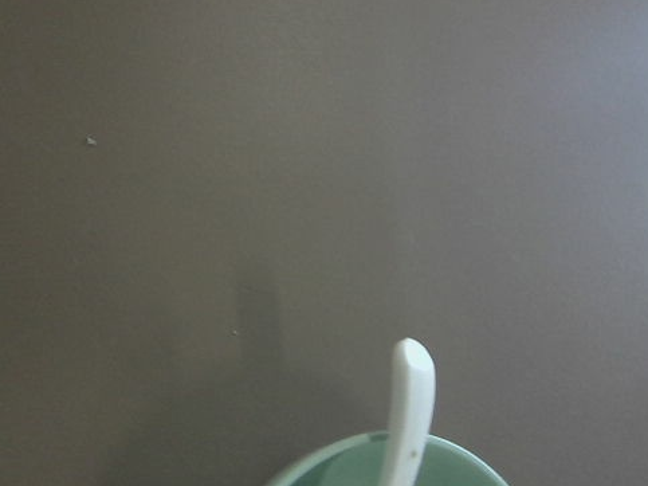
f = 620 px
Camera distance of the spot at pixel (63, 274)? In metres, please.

0.244

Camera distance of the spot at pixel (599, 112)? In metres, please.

0.378

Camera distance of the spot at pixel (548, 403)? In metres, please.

0.314

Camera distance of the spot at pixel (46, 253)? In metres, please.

0.243

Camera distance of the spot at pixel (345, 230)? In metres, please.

0.295

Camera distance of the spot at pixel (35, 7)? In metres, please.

0.265

